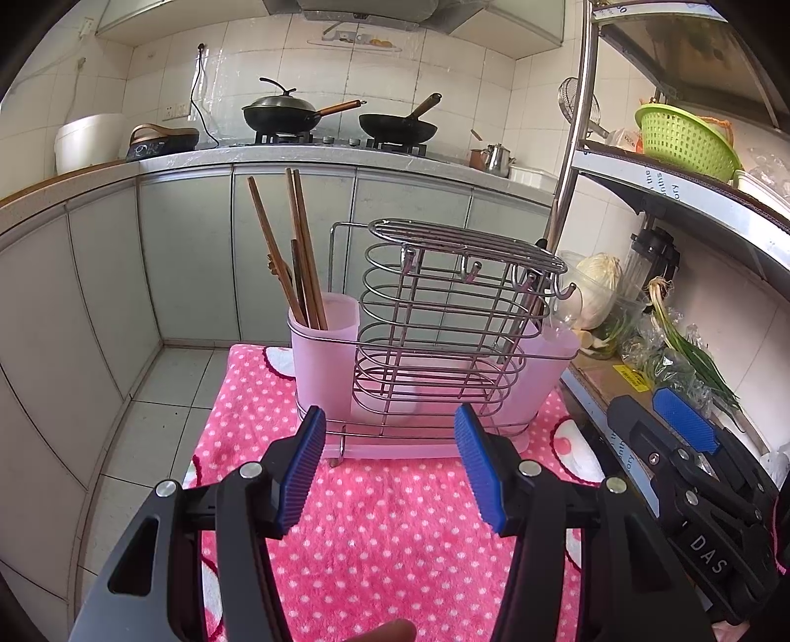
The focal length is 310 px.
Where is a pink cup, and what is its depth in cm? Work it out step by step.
Position in the image: (322, 364)
Edge pixels: (292, 352), (355, 358)
Apparent span = √((355 - 292)² + (358 - 352)²) = 63 px
Real span ≈ 5.3 cm
Distance = focal length · real span / apparent span = 310 · 5.3 / 63 = 26.1 cm
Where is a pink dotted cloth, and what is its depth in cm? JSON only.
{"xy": [390, 538], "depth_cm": 24.2}
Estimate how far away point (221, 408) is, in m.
0.322
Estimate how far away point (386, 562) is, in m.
0.221
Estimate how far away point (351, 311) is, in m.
0.256
